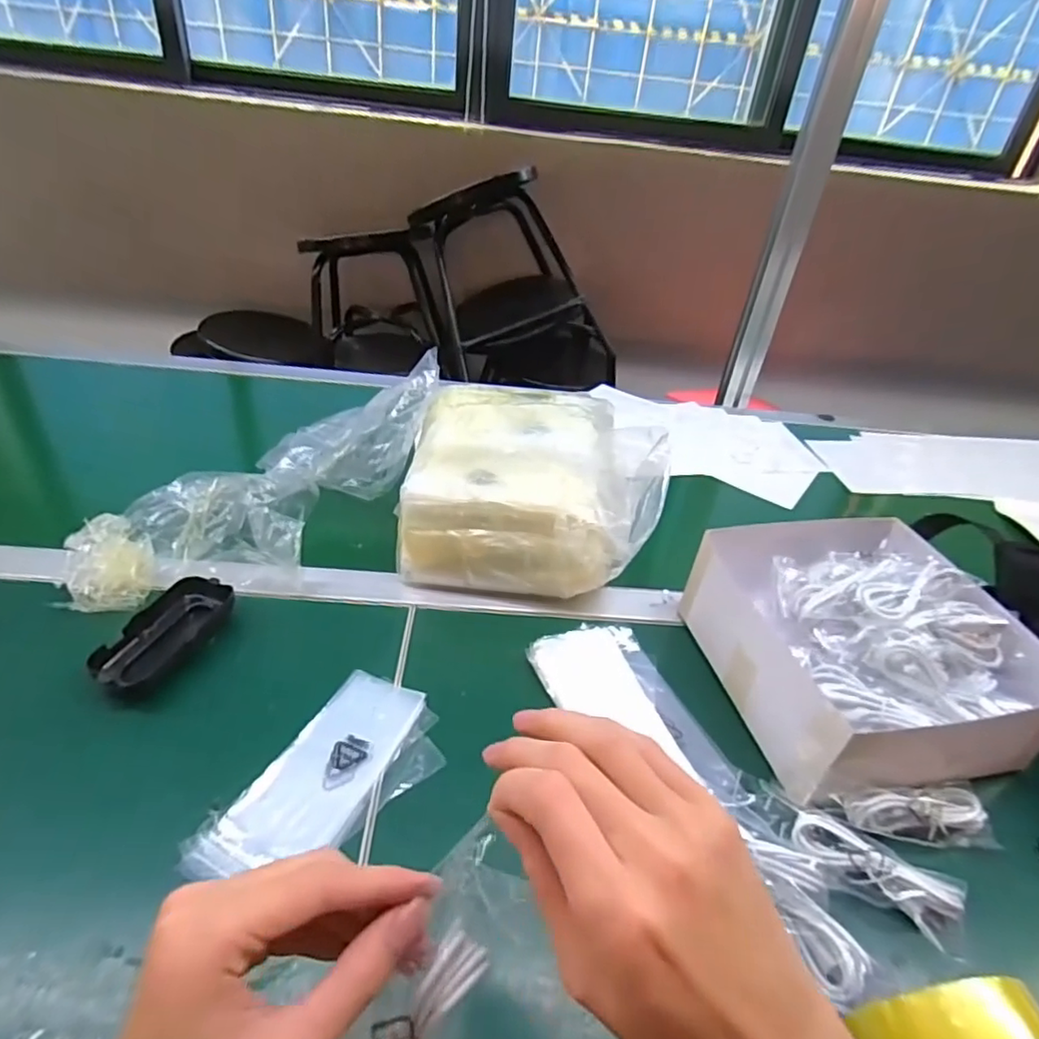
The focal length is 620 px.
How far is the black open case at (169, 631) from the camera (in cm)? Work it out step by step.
Opposite edges: (107, 692), (229, 585)
Actual span ≈ 12.9 cm
Span in the image = √((229 - 107)² + (692 - 585)²) = 162 px
Distance = focal length × actual span / span in the image = 620 × 12.9 / 162 = 49.4 cm
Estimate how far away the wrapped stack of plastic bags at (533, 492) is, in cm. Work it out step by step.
Opposite edges: (399, 492), (666, 492)
Actual span ≈ 26.6 cm
Span in the image = 666 - 399 = 267 px
Distance = focal length × actual span / span in the image = 620 × 26.6 / 267 = 61.8 cm
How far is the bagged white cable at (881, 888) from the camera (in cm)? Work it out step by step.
Opposite edges: (791, 835), (961, 922)
Actual span ≈ 12.1 cm
Span in the image = √((961 - 791)² + (922 - 835)²) = 191 px
Distance = focal length × actual span / span in the image = 620 × 12.1 / 191 = 39.3 cm
